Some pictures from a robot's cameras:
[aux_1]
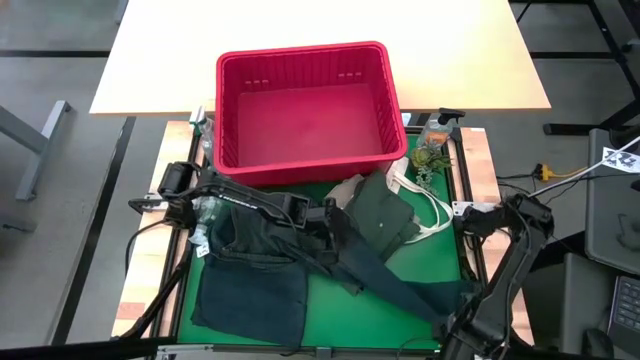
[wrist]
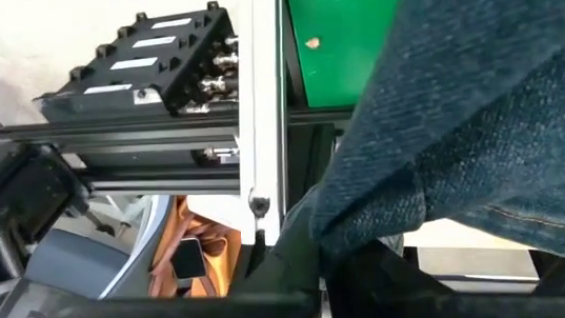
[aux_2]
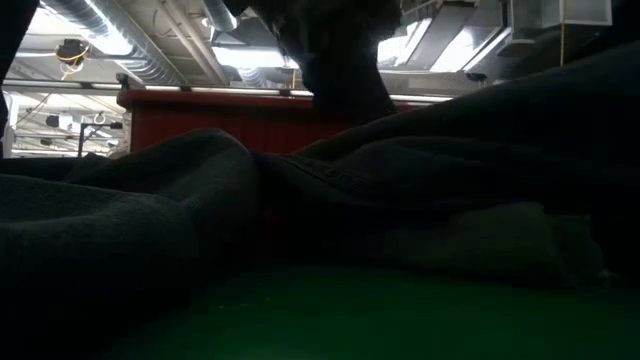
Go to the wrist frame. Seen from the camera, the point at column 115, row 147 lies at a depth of 27 cm.
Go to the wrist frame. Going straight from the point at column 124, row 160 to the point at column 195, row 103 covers 9 cm.
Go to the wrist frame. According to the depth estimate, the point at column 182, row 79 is 24 cm from the camera.
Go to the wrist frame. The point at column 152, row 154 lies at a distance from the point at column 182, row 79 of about 7 cm.
